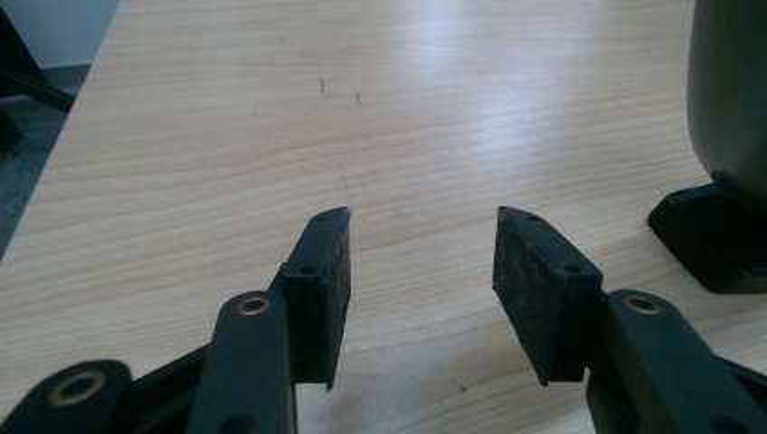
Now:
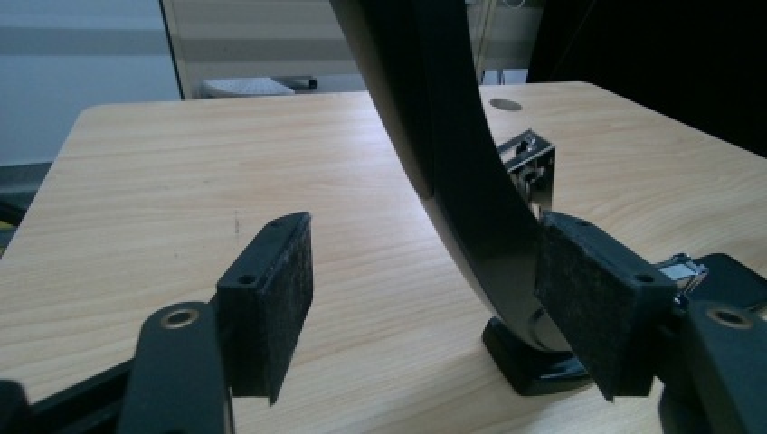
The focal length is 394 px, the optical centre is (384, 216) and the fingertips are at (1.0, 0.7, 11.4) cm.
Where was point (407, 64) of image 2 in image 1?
out of view
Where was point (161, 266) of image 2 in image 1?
[240, 125]
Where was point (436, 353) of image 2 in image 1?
[589, 235]
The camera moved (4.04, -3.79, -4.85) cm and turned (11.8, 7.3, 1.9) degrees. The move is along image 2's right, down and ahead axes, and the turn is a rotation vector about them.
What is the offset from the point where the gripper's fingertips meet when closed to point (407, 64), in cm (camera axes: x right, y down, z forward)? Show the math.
Same point in image 1: out of view, so can't triangulate
Depth ≈ 9.0 cm
Right of the camera = (x − centre x) × depth ÷ focal length = (407 − 384) × 9.0 ÷ 394 = 0.5 cm
Down from the camera = (y − centre y) × depth ÷ focal length = (64 − 216) × 9.0 ÷ 394 = -3.5 cm
Offset = (right, down, depth) − fingertips = (0.5, -3.5, 9.0) − (1.0, 0.7, 11.4) = (-0.5, -4.2, -2.4) cm
Between the fingers? no
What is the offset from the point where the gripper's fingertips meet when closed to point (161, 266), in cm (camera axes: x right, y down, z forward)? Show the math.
Same point in image 1: (240, 125)
Lens distortion: small
With the camera's turn undone = (240, 125) rotated by (-11.8, -7.3, -1.9) degrees = (183, 211)
Parallax in y = 211 − 266 = -55 px
Pixels from centre = 211 − 216 = -5 px
Depth = (focal length × move down − pixels from centre × move ahead) ÷ parallax = (394 × (-3.79) − (-5) × (-4.85)) ÷ (-55) = (-1493.26 − 24.25) ÷ (-55) = -1517.51 ÷ (-55) = 27.6 cm
Right of the camera = (x − centre x) × depth ÷ focal length = (161 − 384) × 27.6 ÷ 394 = -15.6 cm
Down from the camera = (y − centre y) × depth ÷ focal length = (266 − 216) × 27.6 ÷ 394 = 3.5 cm
Offset = (right, down, depth) − fingertips = (-15.6, 3.5, 27.6) − (1.0, 0.7, 11.4) = (-16.6, 2.8, 16.2) cm
Between the fingers? no
